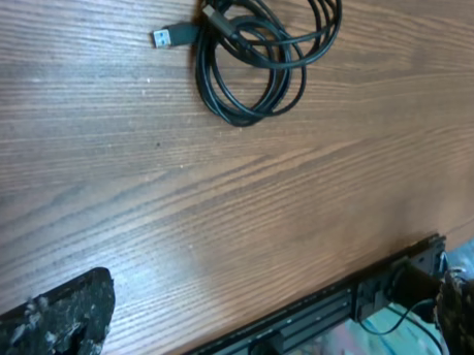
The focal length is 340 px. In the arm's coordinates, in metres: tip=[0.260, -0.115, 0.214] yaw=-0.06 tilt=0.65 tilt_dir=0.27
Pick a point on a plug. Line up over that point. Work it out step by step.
Plug: pixel (166, 37)
Spot straight below the gripper: (116, 151)
Gap right in the image ≈ 0.047 m
Gap up in the image ≈ 0.091 m
Image right, in the arm's axes = (cos(yaw), sin(yaw)) = (cos(-0.06), sin(-0.06)) = (0.998, -0.060)
Image up, in the arm's axes = (-sin(yaw), cos(yaw)) = (0.060, 0.998)
Move = gap right × image right + gap up × image up = 0.047 × (0.998, -0.060) + 0.091 × (0.060, 0.998) = (0.052, 0.088) m
Goal = tip + move = (0.260, -0.115) + (0.052, 0.088) = (0.312, -0.027) m
Length of the move = √(0.052² + 0.088²) = 0.102 m
Lined up already (within 0.02 m)? 0.102 ≥ 0.02, so no
